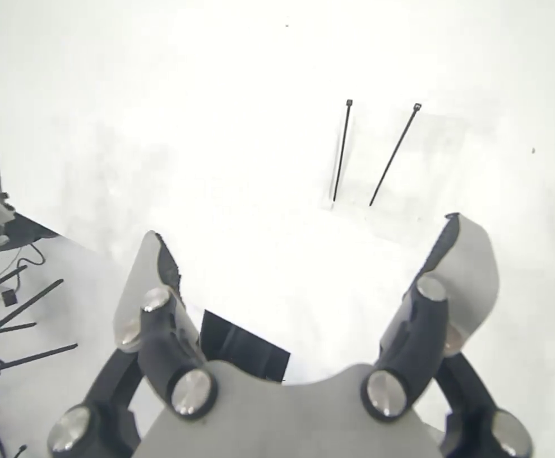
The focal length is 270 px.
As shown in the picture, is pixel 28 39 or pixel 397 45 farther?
pixel 28 39

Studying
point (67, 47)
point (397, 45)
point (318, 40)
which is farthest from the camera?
point (67, 47)

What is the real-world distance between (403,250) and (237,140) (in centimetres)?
21.6

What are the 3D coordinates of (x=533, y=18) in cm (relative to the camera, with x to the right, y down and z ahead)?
(18.5, -15.2, 16.1)

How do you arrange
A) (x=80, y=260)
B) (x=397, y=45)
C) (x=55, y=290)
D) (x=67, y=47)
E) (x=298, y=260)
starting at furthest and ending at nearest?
(x=55, y=290)
(x=80, y=260)
(x=67, y=47)
(x=298, y=260)
(x=397, y=45)

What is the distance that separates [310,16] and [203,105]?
0.486ft

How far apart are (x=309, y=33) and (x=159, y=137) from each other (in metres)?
0.224

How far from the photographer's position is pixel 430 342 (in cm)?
6.1

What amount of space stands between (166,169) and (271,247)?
18.0 centimetres

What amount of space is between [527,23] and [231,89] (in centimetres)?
25.9

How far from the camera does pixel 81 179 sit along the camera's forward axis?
1.421ft

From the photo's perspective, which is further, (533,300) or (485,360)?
(485,360)

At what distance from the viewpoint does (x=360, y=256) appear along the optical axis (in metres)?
0.263

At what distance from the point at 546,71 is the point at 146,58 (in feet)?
1.323

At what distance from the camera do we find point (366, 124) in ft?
0.755

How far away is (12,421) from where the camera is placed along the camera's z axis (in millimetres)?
3317

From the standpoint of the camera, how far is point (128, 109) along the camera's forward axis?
353mm

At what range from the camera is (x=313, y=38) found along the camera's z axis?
23.0 cm

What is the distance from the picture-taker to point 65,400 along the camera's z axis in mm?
2538

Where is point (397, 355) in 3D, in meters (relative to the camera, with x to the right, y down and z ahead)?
(0.030, 0.031, 0.060)

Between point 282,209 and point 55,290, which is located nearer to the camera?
point 282,209

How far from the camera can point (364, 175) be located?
24.2 cm

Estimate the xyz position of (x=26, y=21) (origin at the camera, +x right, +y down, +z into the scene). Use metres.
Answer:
(-0.379, -0.316, 0.397)
